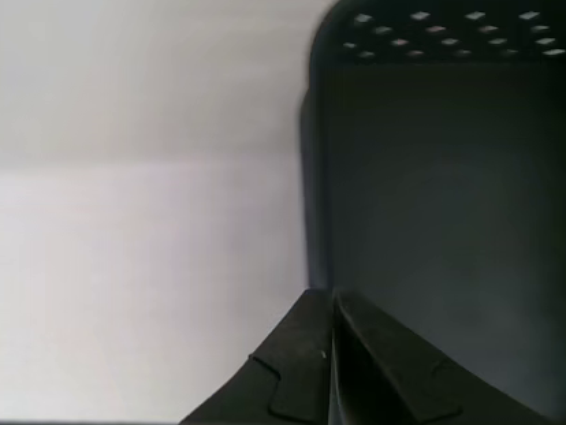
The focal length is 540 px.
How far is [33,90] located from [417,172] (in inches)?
6.04

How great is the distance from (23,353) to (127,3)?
14.0cm

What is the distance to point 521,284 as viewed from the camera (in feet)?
0.711

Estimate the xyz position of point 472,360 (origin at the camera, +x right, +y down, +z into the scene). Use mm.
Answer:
(75, 59, 213)

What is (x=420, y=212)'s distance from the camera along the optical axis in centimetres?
21.5

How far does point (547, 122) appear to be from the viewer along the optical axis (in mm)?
222

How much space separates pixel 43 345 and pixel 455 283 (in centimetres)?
16.1

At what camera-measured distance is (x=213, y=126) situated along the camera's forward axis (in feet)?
0.702

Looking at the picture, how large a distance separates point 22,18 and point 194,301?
0.421ft

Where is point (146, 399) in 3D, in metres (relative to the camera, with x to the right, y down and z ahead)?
(-0.052, 0.071, 0.202)

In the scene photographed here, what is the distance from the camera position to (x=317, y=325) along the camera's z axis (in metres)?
0.084

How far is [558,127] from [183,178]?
15.4 cm

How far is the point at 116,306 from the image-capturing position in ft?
0.667

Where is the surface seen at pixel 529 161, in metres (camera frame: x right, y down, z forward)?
(0.101, -0.021, 0.221)

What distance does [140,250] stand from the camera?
0.206m

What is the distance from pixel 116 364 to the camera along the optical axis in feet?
0.661

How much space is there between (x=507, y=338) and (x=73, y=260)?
173 mm

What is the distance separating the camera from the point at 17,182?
0.203 m
